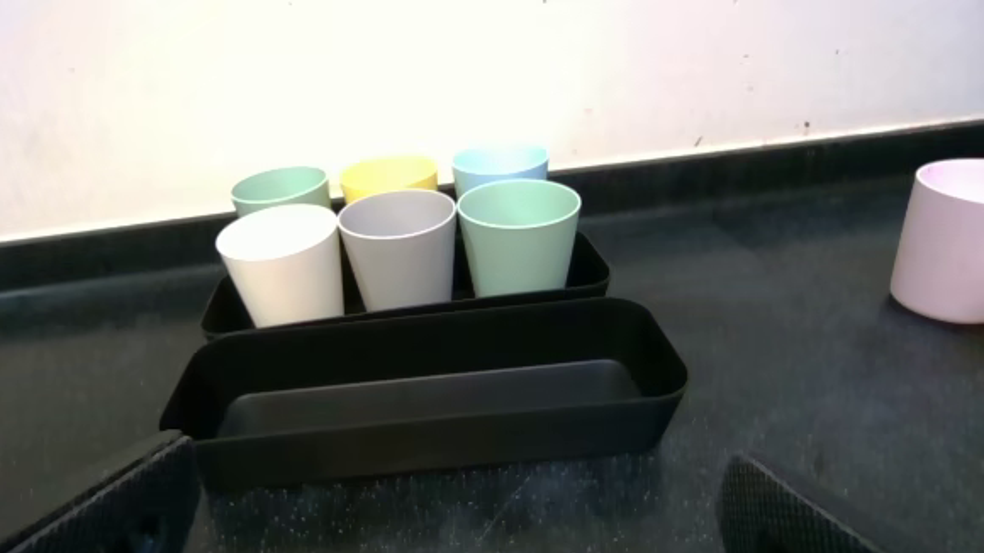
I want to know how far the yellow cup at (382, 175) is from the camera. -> It's about 16.1 inches away.
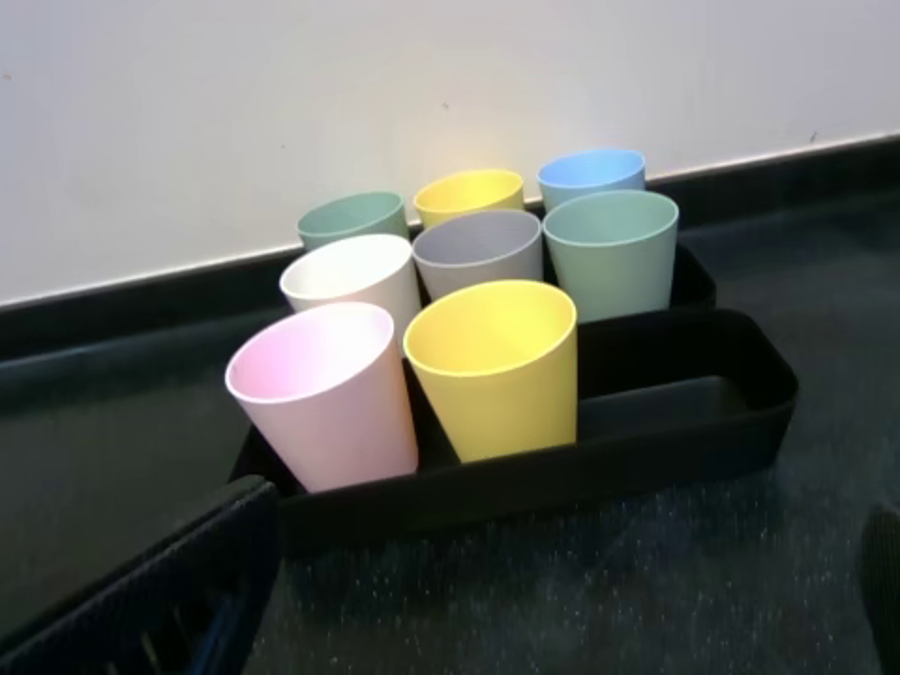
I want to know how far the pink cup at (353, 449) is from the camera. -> It's about 10.3 inches away.
